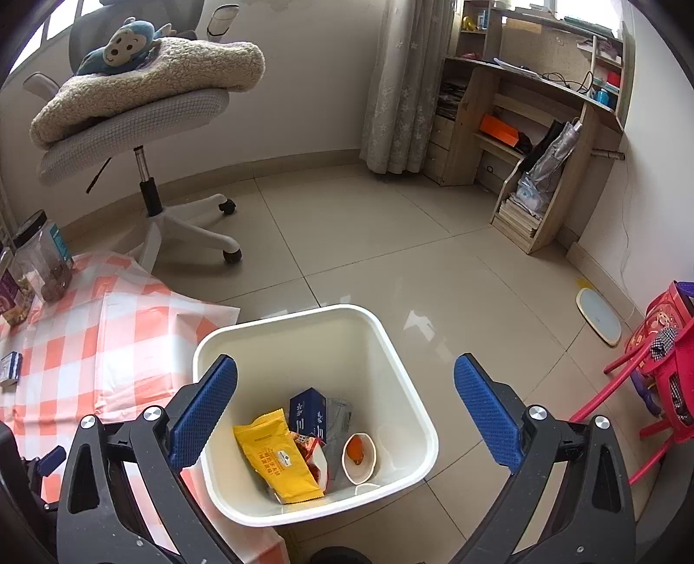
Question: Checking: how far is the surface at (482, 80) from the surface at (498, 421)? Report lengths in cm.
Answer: 149.3 cm.

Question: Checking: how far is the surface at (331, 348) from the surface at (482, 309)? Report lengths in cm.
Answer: 54.8 cm.

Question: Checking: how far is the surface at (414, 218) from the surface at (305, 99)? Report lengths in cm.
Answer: 78.0 cm.

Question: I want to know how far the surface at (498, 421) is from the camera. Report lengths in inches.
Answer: 2.6 in.

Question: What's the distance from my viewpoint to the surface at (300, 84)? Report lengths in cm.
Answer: 98.4 cm.

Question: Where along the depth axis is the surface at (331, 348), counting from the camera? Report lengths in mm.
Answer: 353 mm.

